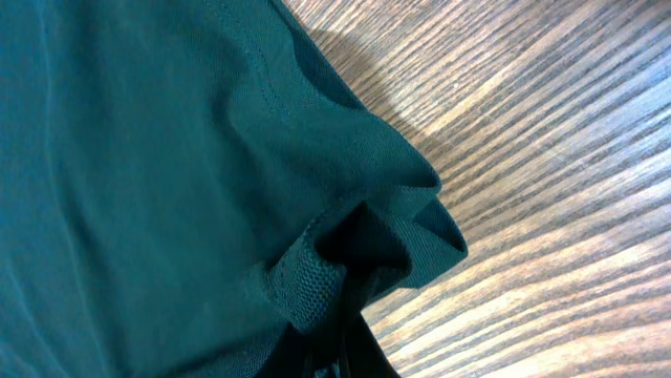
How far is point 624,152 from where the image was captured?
105mm

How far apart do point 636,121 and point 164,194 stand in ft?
0.617

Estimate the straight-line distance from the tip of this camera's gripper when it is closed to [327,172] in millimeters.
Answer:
57

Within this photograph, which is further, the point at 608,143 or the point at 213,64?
the point at 213,64

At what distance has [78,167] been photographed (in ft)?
0.582

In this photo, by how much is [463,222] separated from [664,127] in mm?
64

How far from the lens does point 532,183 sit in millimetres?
117

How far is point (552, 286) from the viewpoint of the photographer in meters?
0.128

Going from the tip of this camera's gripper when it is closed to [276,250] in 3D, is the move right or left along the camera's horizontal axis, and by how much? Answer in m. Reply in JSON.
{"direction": "left", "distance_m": 0.025}

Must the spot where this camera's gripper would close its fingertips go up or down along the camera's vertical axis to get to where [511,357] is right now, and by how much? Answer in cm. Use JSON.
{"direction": "down", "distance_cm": 3.7}

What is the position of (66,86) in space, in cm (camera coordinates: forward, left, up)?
(16.0, 12.6, 4.8)

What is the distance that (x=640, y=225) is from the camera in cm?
11.1

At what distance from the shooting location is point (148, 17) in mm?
136

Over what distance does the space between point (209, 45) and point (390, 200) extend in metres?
0.092

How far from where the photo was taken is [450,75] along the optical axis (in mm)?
114

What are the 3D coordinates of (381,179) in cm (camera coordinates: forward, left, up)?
(12.8, -1.8, 0.3)

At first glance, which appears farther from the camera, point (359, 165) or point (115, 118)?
point (115, 118)

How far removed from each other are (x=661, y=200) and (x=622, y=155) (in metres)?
0.019

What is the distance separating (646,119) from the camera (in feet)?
0.330

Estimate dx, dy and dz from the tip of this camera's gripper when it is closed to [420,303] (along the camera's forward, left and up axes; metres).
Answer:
(0.054, -0.039, -0.016)

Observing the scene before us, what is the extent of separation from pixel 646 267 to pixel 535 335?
0.153 feet

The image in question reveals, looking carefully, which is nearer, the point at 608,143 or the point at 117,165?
the point at 608,143

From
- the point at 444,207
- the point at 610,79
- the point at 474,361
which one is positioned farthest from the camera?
the point at 474,361

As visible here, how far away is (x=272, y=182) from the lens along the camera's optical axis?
146mm

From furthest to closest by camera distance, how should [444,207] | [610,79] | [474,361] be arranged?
[474,361], [444,207], [610,79]

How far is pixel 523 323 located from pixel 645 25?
0.109 m

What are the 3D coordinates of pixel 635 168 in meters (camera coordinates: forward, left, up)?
(0.106, -0.095, 0.006)
